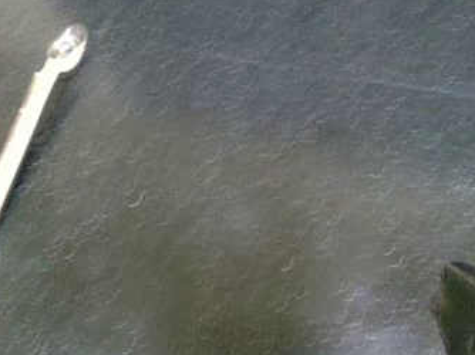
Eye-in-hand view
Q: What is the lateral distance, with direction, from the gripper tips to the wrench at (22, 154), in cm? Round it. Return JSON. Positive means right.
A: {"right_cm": -12}
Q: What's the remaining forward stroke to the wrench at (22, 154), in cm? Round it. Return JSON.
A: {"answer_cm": 17}
